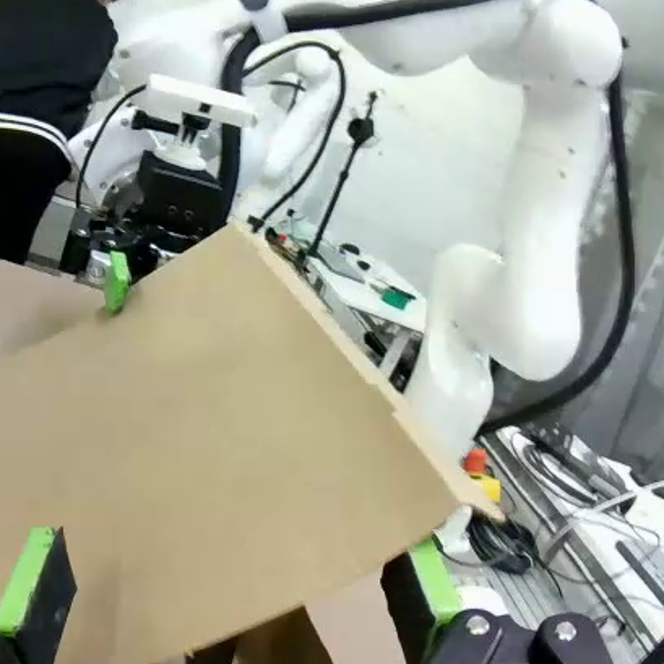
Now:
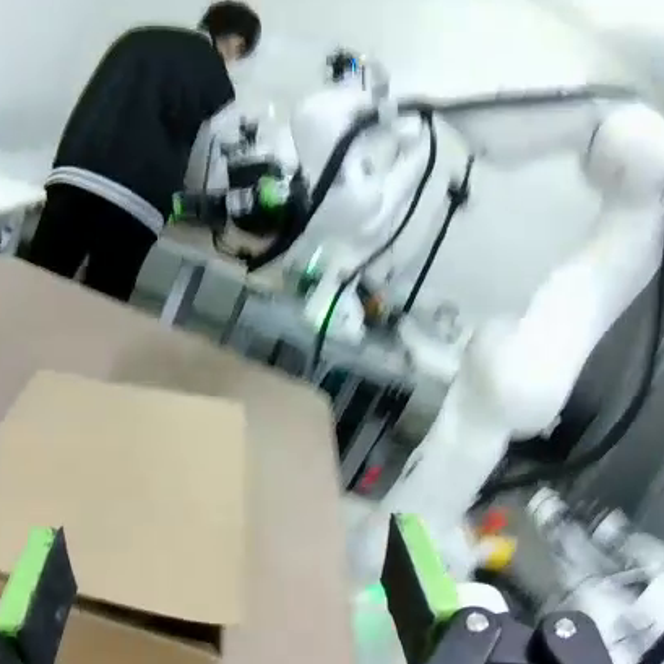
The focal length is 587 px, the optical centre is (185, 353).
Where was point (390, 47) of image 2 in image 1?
out of view
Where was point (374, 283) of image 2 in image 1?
[276, 221]
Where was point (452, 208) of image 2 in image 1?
[355, 145]
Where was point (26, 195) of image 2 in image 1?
out of view
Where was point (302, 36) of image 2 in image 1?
out of view
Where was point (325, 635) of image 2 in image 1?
[389, 647]
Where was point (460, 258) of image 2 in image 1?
[358, 190]
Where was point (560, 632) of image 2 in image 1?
on the gripper
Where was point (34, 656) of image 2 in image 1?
on the gripper
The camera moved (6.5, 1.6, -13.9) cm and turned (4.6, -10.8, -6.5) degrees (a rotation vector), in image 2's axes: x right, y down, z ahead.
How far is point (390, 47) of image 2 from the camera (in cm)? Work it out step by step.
In image 1: out of view, so can't triangulate
Estimated depth ≈ 272.3 cm
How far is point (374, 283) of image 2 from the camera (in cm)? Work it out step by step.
In image 1: (276, 221)
Lens distortion: too large to triangulate
Estimated depth ≈ 224.2 cm
